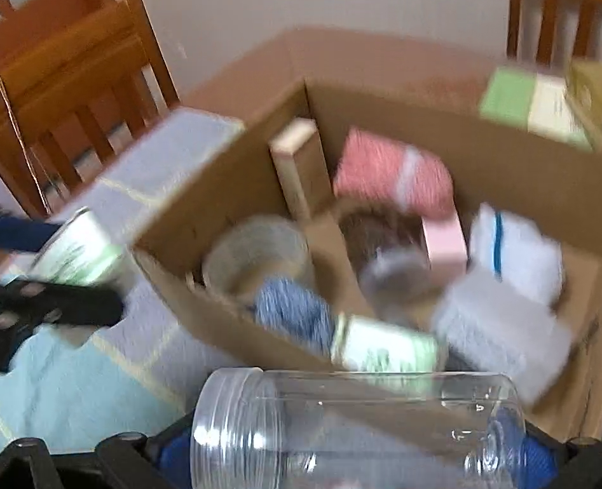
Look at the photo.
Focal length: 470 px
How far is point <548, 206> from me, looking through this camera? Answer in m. 0.336m
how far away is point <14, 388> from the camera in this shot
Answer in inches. 14.5in
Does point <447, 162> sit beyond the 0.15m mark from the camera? yes
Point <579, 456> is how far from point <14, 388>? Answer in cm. 44.8cm
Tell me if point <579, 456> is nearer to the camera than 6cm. no
